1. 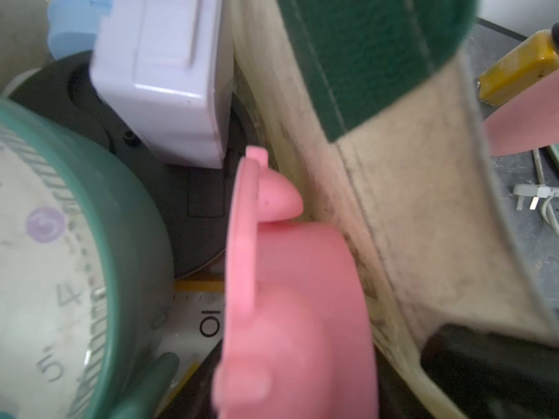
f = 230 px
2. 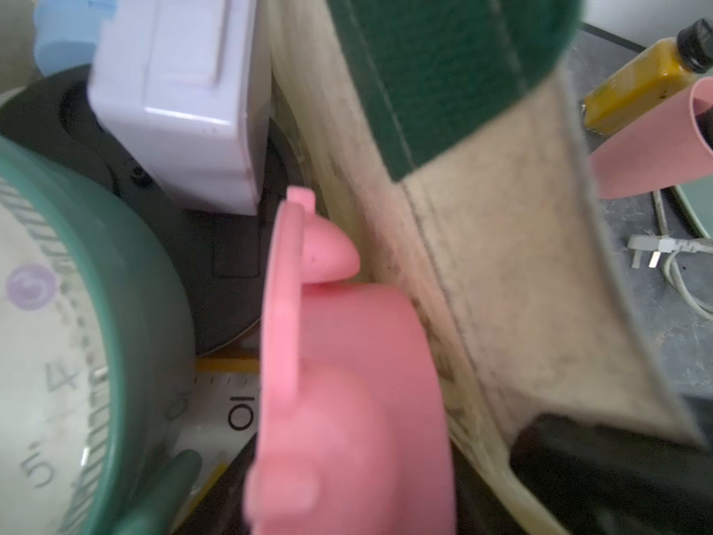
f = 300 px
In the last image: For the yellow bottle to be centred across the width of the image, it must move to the left.
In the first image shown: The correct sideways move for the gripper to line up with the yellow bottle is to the right.
